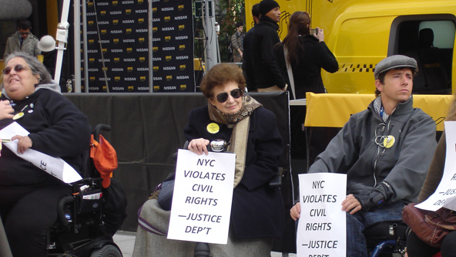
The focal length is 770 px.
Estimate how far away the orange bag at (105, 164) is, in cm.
517.6
